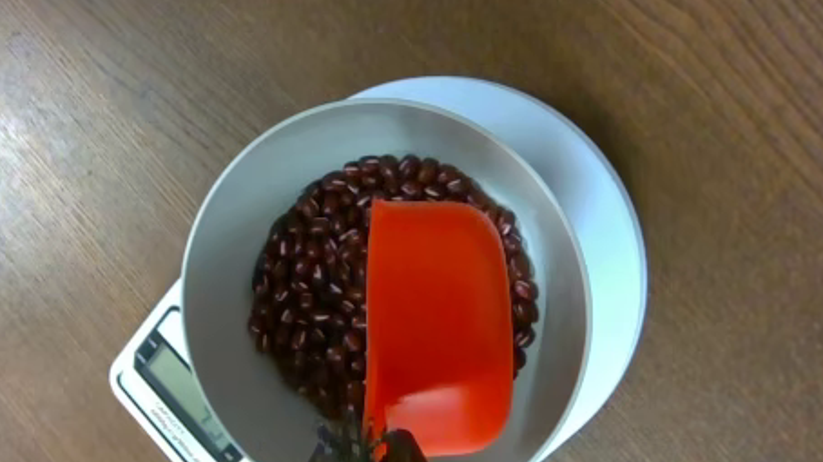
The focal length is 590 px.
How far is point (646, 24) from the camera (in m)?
0.223
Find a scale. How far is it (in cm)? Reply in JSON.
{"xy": [151, 375], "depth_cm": 26.6}
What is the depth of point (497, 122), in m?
0.199
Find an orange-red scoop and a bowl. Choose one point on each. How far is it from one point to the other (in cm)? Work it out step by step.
Orange-red scoop: at (437, 270), depth ~ 10.9 cm
Bowl: at (348, 131), depth ~ 18.3 cm
Gap in the image plane ~ 4.4 cm
Depth gap = 18.3 - 10.9 = 7.4 cm
Total distance = sqrt(gap in the image plane**2 + depth gap**2) = sqrt(4.4**2 + 7.4**2) = 8.6 cm
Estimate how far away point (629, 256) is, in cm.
19.4
